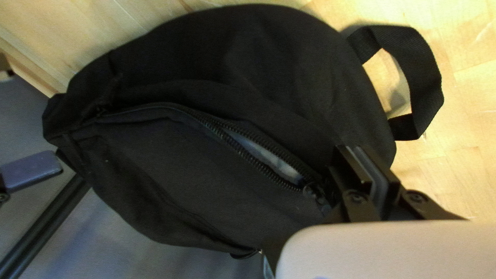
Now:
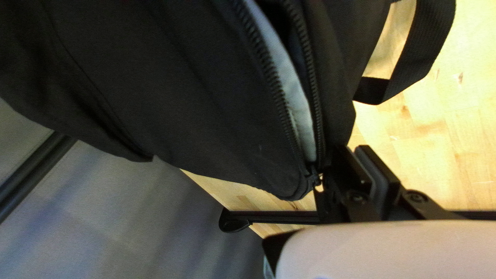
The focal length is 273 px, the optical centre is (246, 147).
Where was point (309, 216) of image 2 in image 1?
hidden
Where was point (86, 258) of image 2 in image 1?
out of view
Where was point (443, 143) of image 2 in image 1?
[422, 185]
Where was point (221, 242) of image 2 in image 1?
[234, 265]
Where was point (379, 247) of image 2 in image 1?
on the gripper
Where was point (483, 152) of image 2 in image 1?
[459, 192]
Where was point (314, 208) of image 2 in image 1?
hidden
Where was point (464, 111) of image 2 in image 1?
[434, 160]
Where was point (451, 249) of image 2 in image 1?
on the gripper
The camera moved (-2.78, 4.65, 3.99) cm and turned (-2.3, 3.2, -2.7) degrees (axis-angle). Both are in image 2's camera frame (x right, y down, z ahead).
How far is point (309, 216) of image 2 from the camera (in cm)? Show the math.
Match in image 1: hidden, so can't triangulate
Depth by eye ≈ 53.7 cm
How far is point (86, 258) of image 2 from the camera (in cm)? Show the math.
Match in image 1: out of view, so can't triangulate
Depth by eye ≈ 56.9 cm
